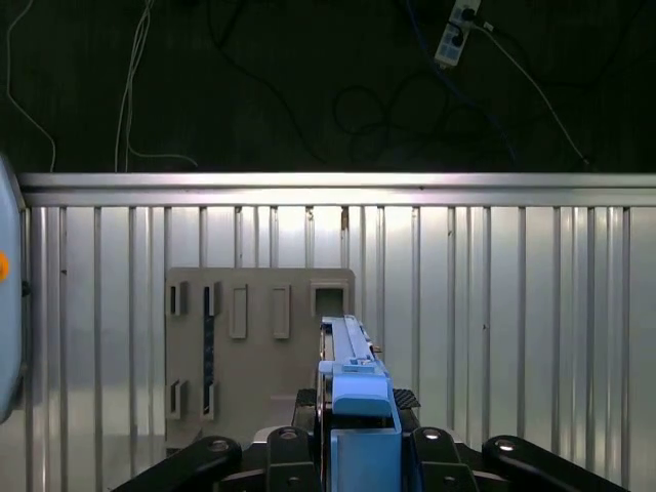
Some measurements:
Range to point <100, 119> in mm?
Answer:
The range from the camera to point <100, 119> is 1299mm.
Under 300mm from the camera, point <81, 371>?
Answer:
No.
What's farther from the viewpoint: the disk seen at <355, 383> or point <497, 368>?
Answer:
Of the disk seen at <355, 383> and point <497, 368>, the one sitting further away is point <497, 368>.
